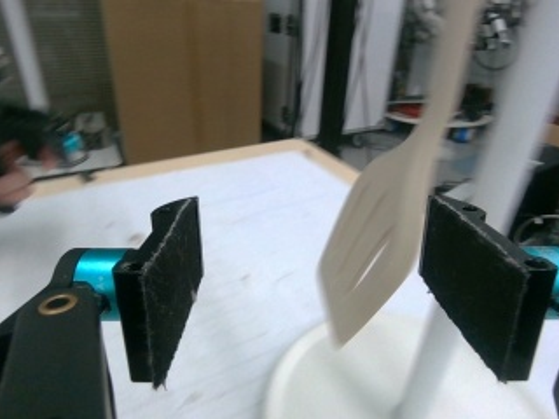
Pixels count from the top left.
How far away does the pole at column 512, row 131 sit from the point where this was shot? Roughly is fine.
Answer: The pole at column 512, row 131 sits about 16 cm away.
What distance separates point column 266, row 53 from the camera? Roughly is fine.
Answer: Approximately 240 cm.
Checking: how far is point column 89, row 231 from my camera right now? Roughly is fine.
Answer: About 48 cm from the camera.
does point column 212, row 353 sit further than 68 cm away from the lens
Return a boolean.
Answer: False
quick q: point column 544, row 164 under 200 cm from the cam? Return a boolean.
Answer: True
